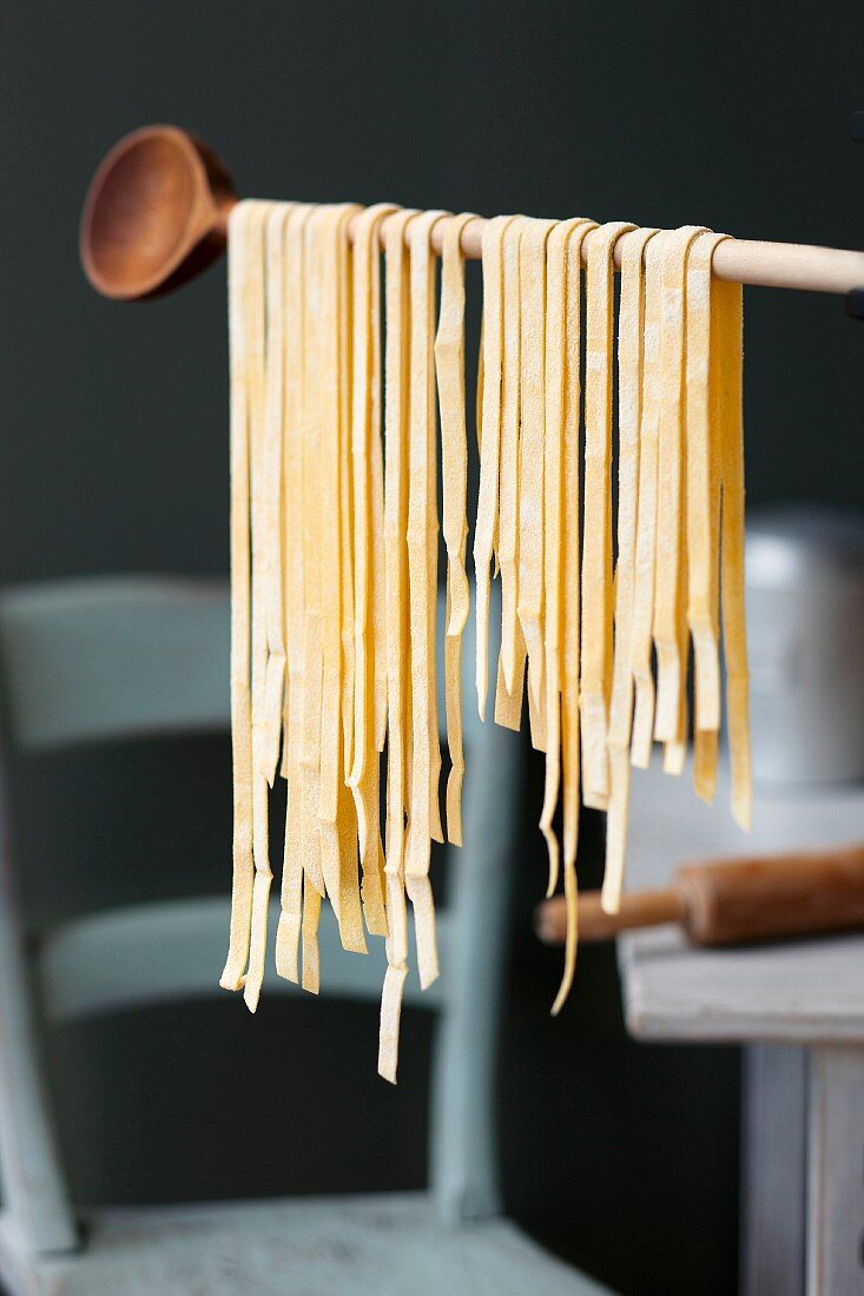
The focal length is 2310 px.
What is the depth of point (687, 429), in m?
0.589
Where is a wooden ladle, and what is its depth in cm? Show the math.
Position in the image: (155, 215)
Edges: (112, 297), (195, 137)
Size in the image = sqrt((195 - 112)**2 + (297 - 137)**2) = 180 px
Real size ~ 6.4 cm
Distance = focal length * real size / size in the image = 2310 * 6.4 / 180 = 82.1 cm
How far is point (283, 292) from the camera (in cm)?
70.4
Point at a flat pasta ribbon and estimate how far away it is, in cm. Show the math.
Position in the image: (397, 633)
Edges: (390, 1079), (403, 211)
Size in the image = sqrt((403 - 390)**2 + (1079 - 211)**2) = 868 px
Real size ~ 24.2 cm
Distance = focal length * real size / size in the image = 2310 * 24.2 / 868 = 64.4 cm
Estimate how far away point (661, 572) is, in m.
0.593
